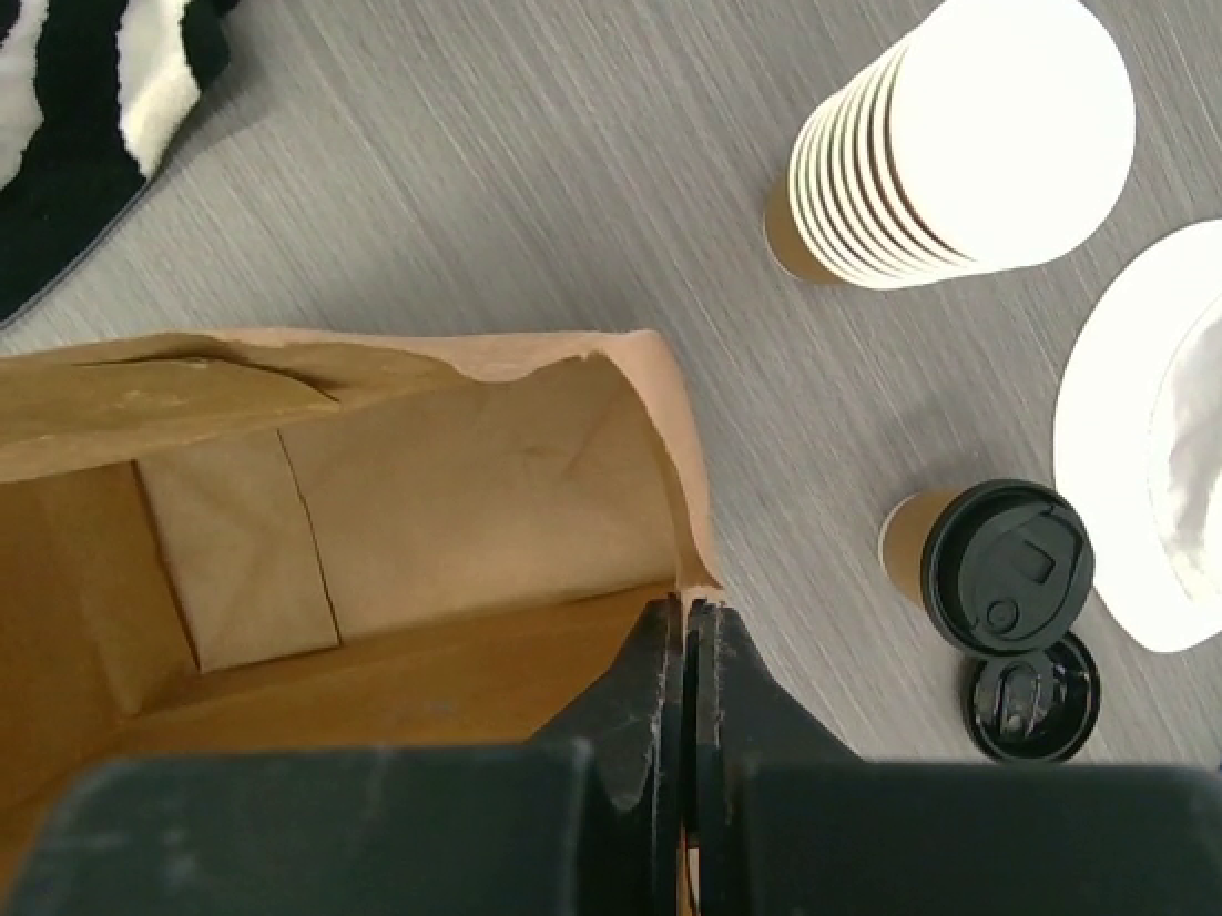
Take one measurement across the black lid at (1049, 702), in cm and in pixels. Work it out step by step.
Real size ~ 8.6 cm
Edges: (967, 728), (1099, 687)
Size in the image = sqrt((1099 - 967)**2 + (728 - 687)**2) = 138 px
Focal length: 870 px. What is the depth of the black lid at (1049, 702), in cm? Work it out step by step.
Depth = focal length * real size / size in the image = 870 * 8.6 / 138 = 54.2 cm
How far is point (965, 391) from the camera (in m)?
0.502
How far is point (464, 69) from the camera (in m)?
0.421
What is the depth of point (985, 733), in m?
0.513
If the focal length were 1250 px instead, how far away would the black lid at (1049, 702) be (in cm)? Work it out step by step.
Depth = focal length * real size / size in the image = 1250 * 8.6 / 138 = 77.9 cm
